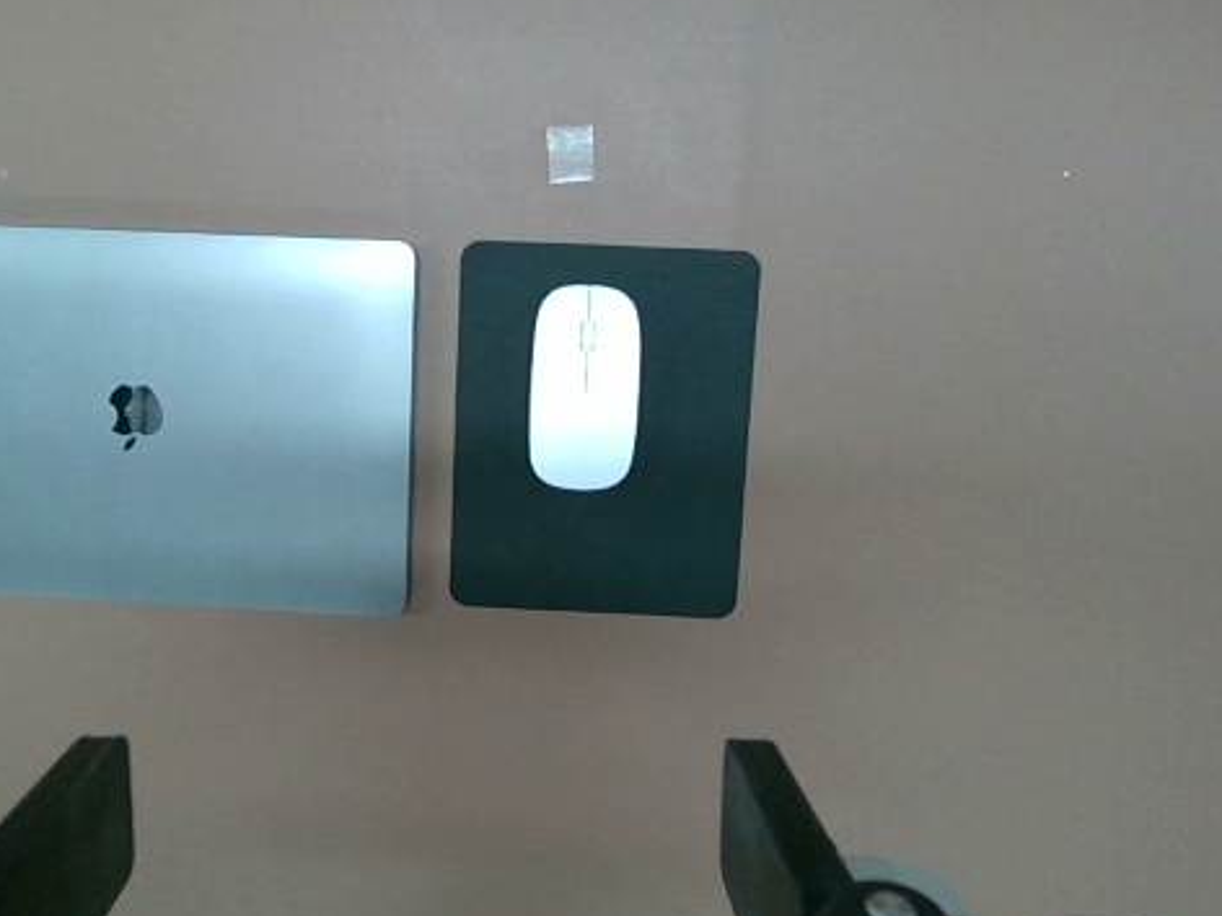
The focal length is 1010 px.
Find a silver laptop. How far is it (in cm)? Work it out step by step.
Position in the image: (130, 412)
Endpoints: (133, 599), (148, 235)
Apparent span = √((148 − 133)² + (599 − 235)²) = 364 px
True span ≈ 20.7 cm
Depth = focal length × true span ÷ apparent span = 1010 × 20.7 ÷ 364 = 57.4 cm
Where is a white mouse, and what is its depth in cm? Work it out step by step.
Position in the image: (583, 353)
Endpoints: (579, 490), (589, 286)
Apparent span = √((589 − 579)² + (490 − 286)²) = 204 px
True span ≈ 11.4 cm
Depth = focal length × true span ÷ apparent span = 1010 × 11.4 ÷ 204 = 56.4 cm
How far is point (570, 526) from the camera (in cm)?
56.8
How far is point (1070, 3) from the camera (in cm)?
52.4
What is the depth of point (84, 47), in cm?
54.7
